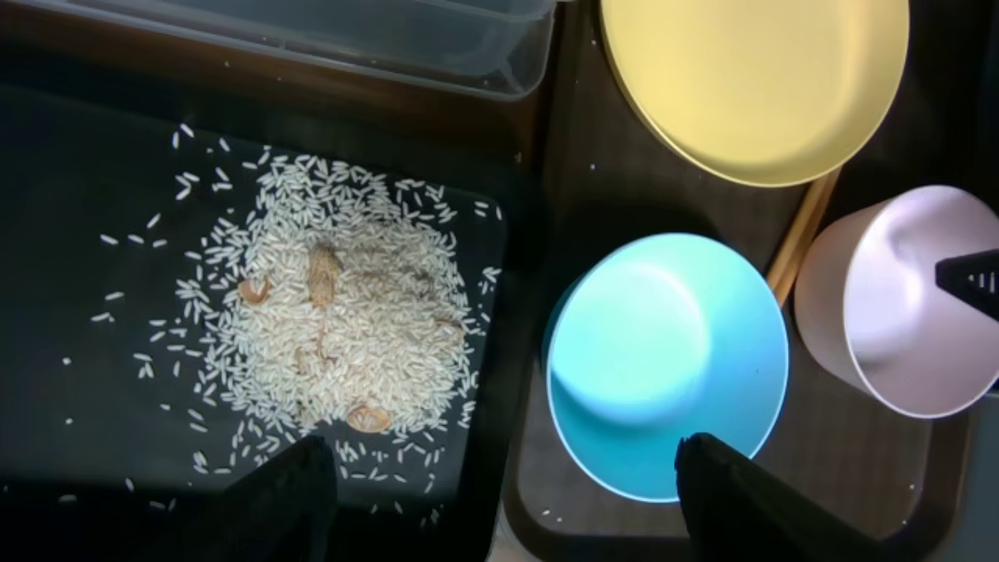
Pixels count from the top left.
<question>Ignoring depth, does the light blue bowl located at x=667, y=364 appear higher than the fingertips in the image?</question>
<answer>yes</answer>
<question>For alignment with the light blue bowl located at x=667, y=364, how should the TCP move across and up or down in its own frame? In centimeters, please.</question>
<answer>right by 8.7 cm; down by 8.5 cm</answer>
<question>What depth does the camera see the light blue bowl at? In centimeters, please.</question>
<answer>26.7 cm</answer>
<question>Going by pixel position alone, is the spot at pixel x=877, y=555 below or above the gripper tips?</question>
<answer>below</answer>
